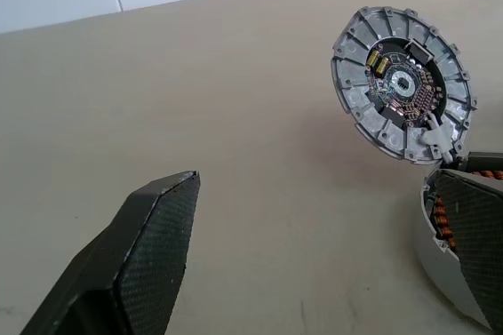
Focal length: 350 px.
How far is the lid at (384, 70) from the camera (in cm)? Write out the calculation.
Real span ~ 8.0 cm
Edge pixels: (340, 35), (466, 134)
Span in the image = sqrt((466 - 340)**2 + (134 - 35)**2) = 160 px
Distance = focal length * real span / span in the image = 350 * 8.0 / 160 = 17.5 cm
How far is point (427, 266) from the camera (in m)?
0.153
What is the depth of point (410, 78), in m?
0.176
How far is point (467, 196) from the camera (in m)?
0.086
